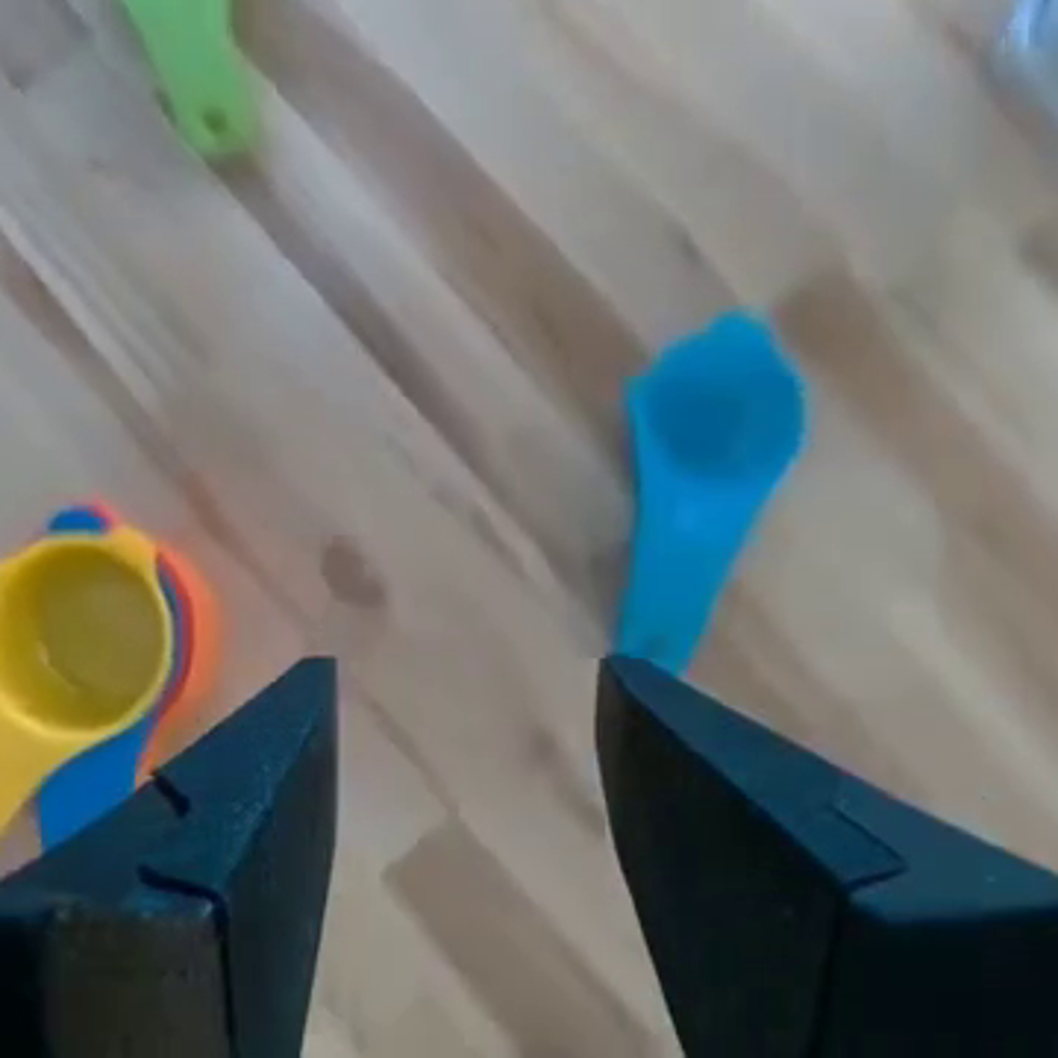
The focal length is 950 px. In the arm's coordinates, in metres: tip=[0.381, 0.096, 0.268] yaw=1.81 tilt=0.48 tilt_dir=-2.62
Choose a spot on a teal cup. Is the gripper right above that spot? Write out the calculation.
Teal cup: pixel (709, 442)
Going straight down, the gripper lands at: (515, 645)
Error right in the image ≈ 0.077 m
Error up in the image ≈ 0.080 m
Image right, in the arm's axes = (cos(yaw), sin(yaw)) = (cos(1.81), sin(1.81)) = (-0.237, 0.972)
Image up, in the arm's axes = (-sin(yaw), cos(yaw)) = (-0.972, -0.237)
Move = error right × image right + error up × image up = 0.077 × (-0.237, 0.972) + 0.080 × (-0.972, -0.237) = (-0.096, 0.056) m
Goal = tip + move = (0.381, 0.096) + (-0.096, 0.056) = (0.285, 0.152) m
Length of the move = √((-0.096)² + 0.056²) = 0.111 m
Lined up (within 0.02 m)? 0.111 ≥ 0.02, so no
